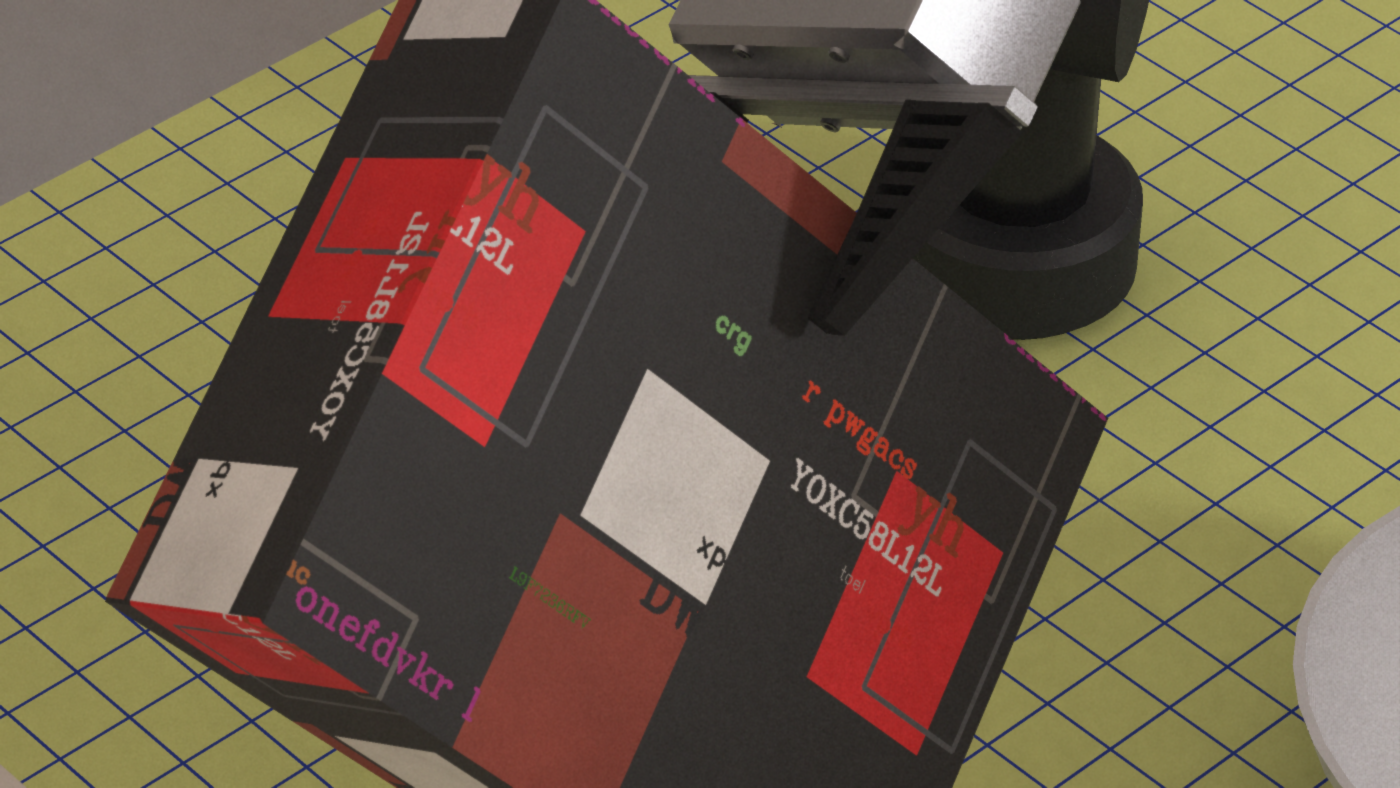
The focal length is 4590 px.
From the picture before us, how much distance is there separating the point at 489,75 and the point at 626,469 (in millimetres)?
91

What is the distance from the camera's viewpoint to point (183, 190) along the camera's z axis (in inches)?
57.96

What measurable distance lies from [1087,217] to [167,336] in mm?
286

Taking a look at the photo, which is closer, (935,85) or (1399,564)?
(935,85)

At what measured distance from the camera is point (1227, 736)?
1.292m

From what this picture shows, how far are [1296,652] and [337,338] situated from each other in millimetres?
364

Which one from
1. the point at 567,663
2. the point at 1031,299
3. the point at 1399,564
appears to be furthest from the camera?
the point at 1031,299

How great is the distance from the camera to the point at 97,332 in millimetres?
1419

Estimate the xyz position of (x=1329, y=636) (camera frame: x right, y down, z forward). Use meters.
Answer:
(0.173, 0.067, 1.260)

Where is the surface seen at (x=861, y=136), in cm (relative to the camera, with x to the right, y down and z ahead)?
(5.3, -8.4, 149.7)

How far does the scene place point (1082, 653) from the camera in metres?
1.316

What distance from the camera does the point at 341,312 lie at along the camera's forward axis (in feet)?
3.210

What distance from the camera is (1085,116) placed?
1390mm

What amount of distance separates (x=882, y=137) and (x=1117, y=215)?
0.371ft

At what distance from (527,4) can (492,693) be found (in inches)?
5.85

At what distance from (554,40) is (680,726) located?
0.509ft

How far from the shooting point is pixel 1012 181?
54.94 inches

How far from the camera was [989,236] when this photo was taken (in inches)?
55.24

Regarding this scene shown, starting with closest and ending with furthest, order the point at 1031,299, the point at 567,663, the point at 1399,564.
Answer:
1. the point at 567,663
2. the point at 1399,564
3. the point at 1031,299

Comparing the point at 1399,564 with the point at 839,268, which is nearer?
the point at 839,268

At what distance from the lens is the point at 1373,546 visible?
4.182 ft

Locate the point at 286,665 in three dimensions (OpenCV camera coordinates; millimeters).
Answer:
(-87, 57, 968)
